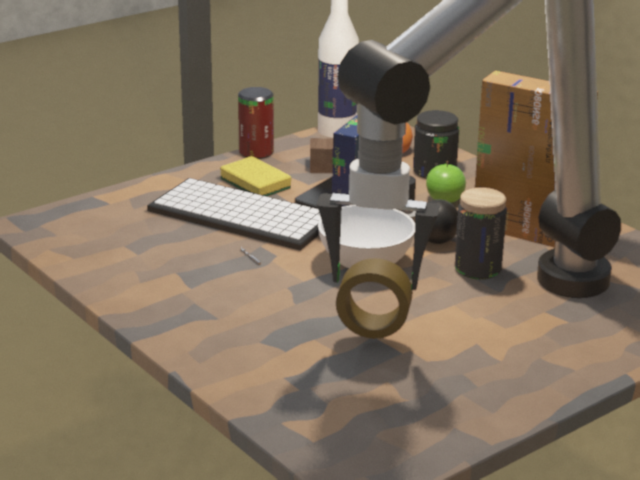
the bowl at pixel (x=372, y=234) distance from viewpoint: 2.20 m
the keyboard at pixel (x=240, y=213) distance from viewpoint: 2.27 m
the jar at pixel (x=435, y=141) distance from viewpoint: 2.40 m
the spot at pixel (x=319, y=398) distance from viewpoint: 1.81 m
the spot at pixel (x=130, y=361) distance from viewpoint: 3.32 m
